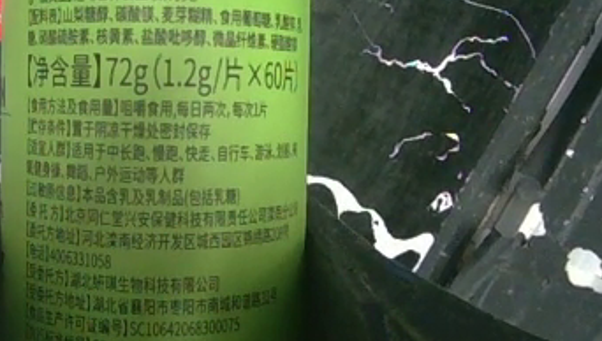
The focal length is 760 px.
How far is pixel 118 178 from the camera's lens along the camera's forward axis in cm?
9.8

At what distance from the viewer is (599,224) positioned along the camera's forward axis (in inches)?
10.63

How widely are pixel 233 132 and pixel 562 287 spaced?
7.83 inches

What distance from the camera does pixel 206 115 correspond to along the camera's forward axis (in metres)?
0.100

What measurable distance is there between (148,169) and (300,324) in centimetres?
3.8

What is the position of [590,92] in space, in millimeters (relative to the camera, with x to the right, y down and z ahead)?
(87, -25, 251)

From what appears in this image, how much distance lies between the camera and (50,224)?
10.1 cm

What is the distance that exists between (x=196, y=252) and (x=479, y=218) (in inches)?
6.33

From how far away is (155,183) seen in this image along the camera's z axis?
0.323 ft

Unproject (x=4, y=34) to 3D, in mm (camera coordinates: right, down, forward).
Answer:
(-44, -20, 106)

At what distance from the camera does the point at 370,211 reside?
224mm

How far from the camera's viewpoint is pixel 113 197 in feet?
0.322

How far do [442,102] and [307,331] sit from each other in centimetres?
11.6

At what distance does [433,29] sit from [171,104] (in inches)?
5.12

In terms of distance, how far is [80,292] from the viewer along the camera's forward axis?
100 mm

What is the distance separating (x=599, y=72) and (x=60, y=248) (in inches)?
7.77

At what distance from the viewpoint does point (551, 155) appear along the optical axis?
0.827 feet

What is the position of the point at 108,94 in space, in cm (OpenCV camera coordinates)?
(-2.5, -1.0, 9.7)
